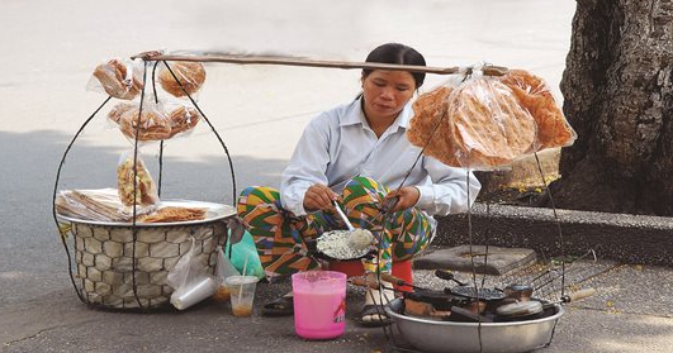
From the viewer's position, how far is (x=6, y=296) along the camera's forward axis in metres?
4.62

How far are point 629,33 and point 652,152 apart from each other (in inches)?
23.3

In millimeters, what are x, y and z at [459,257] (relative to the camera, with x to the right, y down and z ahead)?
(566, 373, 4971)

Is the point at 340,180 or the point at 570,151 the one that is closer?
the point at 340,180

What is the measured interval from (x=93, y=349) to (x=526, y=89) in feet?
5.72

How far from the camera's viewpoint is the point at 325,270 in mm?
4132

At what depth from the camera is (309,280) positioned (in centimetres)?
379

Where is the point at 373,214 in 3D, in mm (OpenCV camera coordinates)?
(134, 138, 3934)

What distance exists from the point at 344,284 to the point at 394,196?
1.17ft

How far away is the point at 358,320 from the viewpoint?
403cm

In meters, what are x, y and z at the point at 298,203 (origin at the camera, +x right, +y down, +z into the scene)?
(-0.14, 0.10, 3.97)

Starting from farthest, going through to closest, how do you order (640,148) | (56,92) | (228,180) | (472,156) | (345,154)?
1. (56,92)
2. (228,180)
3. (640,148)
4. (345,154)
5. (472,156)

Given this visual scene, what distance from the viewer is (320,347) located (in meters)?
3.72

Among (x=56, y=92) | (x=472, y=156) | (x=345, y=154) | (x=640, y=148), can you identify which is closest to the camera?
(x=472, y=156)

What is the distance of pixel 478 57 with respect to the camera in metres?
11.4

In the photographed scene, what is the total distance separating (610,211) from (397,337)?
1963 millimetres

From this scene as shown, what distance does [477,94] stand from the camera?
3.50 meters

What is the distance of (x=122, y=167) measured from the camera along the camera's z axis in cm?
428

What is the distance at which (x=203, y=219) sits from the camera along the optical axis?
13.8ft

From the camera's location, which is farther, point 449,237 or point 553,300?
point 449,237

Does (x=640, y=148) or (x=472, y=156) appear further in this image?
(x=640, y=148)

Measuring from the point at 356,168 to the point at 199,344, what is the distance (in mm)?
948

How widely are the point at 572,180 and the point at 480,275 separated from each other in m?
0.99
